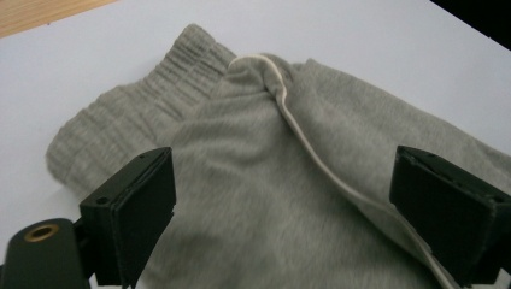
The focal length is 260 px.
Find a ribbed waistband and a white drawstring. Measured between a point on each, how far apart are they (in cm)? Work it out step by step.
Ribbed waistband: at (139, 113), depth ~ 18.9 cm
White drawstring: at (310, 151), depth ~ 18.2 cm
Offset across the image ~ 12.5 cm
Depth offset = 18.9 - 18.2 = 0.7 cm
Distance = sqrt(offset across the image**2 + depth offset**2) = sqrt(12.5**2 + 0.7**2) = 12.5 cm
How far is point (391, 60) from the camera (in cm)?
27.6
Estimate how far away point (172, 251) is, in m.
0.139
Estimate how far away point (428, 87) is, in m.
0.265
